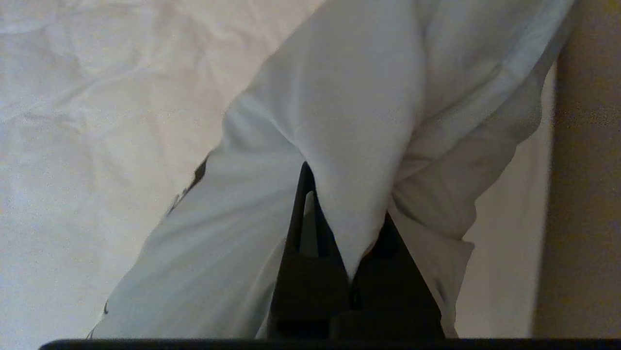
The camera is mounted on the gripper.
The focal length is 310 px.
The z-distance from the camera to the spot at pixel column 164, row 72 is 20.0 in.
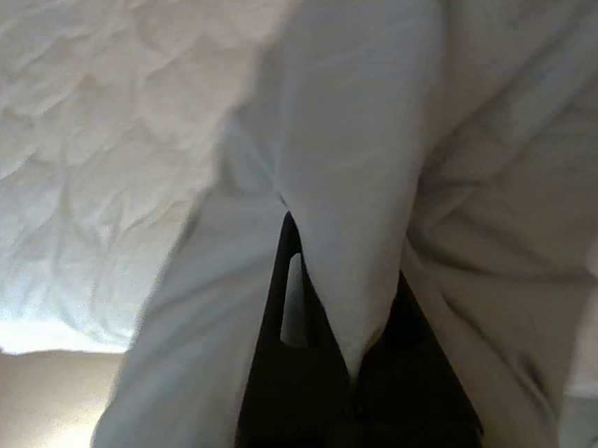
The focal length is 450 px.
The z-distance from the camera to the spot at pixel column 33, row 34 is 40.2 in.
